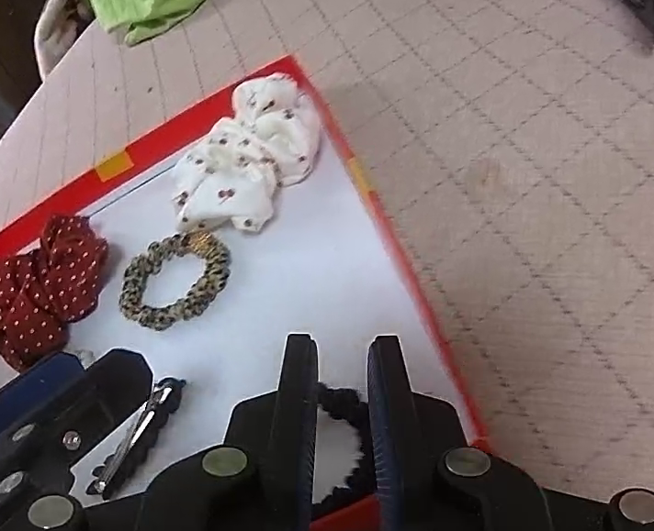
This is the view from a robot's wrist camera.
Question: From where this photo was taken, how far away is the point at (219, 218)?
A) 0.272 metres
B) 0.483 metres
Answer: A

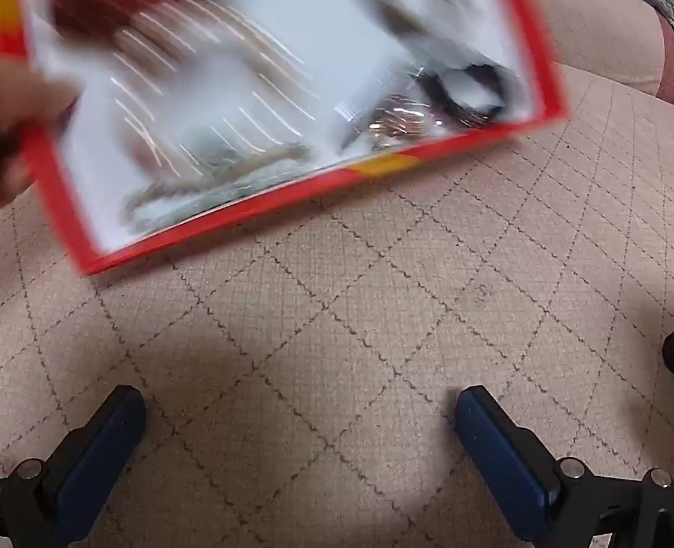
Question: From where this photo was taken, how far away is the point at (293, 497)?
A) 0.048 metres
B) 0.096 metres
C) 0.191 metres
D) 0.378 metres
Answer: B

